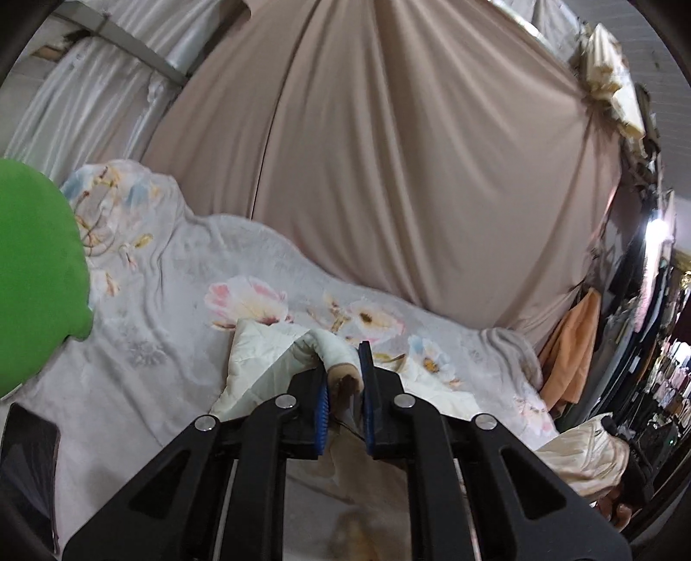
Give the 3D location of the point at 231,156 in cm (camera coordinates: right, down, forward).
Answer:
(-30.9, -34.7, 63.2)

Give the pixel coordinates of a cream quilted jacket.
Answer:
[264, 367]

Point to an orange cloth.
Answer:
(570, 345)

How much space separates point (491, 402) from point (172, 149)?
1.16 metres

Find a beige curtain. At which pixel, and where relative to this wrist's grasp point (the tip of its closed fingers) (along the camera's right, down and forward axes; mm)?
[410,173], offset (181, -326, 529)

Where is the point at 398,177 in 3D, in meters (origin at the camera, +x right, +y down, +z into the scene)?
(0.147, -0.278, 0.663)

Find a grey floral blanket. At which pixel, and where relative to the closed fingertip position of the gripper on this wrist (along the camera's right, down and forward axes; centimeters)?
[164,311], offset (-30.6, 1.6, 24.9)

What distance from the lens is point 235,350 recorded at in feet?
1.17

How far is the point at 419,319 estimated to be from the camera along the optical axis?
0.82m

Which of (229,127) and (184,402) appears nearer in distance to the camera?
(184,402)

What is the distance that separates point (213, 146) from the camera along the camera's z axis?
23.94 inches

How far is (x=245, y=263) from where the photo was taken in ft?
2.03

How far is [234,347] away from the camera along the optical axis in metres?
0.36

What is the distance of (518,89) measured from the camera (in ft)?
1.72

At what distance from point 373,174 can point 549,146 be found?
642 millimetres

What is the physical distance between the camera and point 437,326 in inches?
33.39

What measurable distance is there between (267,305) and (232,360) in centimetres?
23.1

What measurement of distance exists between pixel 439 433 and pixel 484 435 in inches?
0.57

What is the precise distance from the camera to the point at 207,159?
624mm

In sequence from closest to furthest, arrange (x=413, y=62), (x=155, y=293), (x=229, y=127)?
1. (x=155, y=293)
2. (x=413, y=62)
3. (x=229, y=127)

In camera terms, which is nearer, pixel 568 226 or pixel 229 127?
pixel 229 127

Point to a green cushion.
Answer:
[30, 281]
